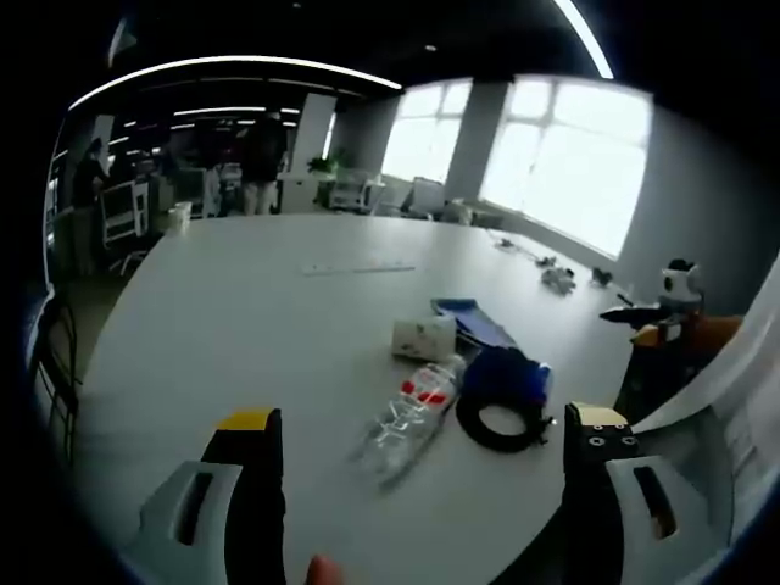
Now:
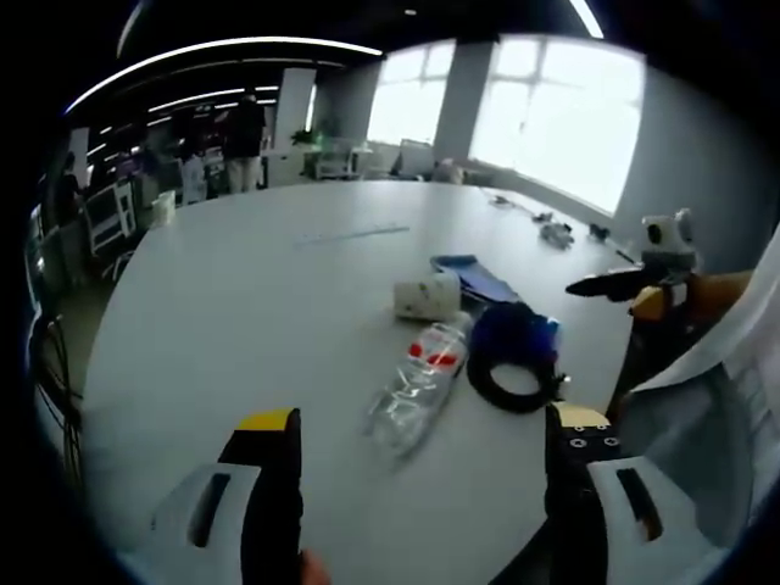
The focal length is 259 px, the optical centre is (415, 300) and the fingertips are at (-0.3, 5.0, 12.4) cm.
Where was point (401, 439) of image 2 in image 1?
[388, 467]
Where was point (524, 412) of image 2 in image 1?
[509, 452]
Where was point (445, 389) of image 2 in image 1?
[433, 425]
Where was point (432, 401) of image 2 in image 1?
[419, 435]
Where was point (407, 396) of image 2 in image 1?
[396, 429]
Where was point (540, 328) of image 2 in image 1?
[531, 373]
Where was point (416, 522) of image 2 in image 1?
[396, 544]
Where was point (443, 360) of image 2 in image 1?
[432, 398]
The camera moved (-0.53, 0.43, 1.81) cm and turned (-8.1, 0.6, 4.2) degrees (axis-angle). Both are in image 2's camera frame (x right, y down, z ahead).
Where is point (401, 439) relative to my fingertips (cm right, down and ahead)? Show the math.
Match in image 1: (388, 467)
Lens distortion: too large to triangulate
Depth by eye ~ 19.9 cm
Right of the camera ~ -1.2 cm
Down from the camera ~ 11.9 cm
Offset = (right, down, depth) - fingertips = (-1.2, 11.9, 19.9) - (-0.3, 5.0, 12.4) = (-0.9, 6.9, 7.5) cm
Would the fingertips close on that exact spot? no
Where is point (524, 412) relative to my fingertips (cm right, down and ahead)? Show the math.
Match in image 1: (509, 452)
Lens distortion: too large to triangulate
Depth by eye ~ 24.9 cm
Right of the camera ~ 12.1 cm
Down from the camera ~ 12.4 cm
Offset = (right, down, depth) - fingertips = (12.1, 12.4, 24.9) - (-0.3, 5.0, 12.4) = (12.4, 7.4, 12.5) cm
Would the fingertips close on that exact spot? no
